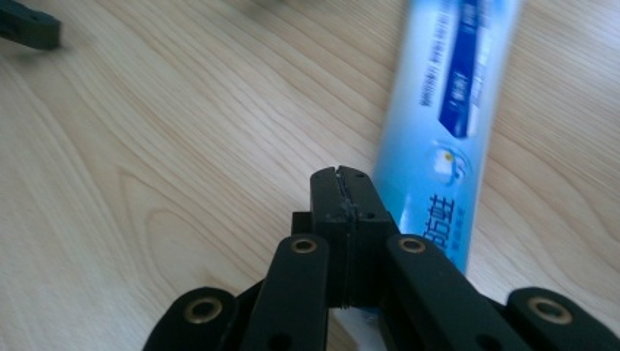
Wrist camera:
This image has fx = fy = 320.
The range from the camera to the point at (54, 261) is 5.6 inches.
The picture puts the point at (38, 114) at a depth of 7.0 inches.
The distance from the point at (38, 114) to the point at (230, 303) is 7.6 inches.
Of the point at (370, 152) and the point at (338, 313), the more remote from the camera is the point at (370, 152).
For the point at (230, 303) versus the point at (579, 259), closer to the camera is the point at (230, 303).
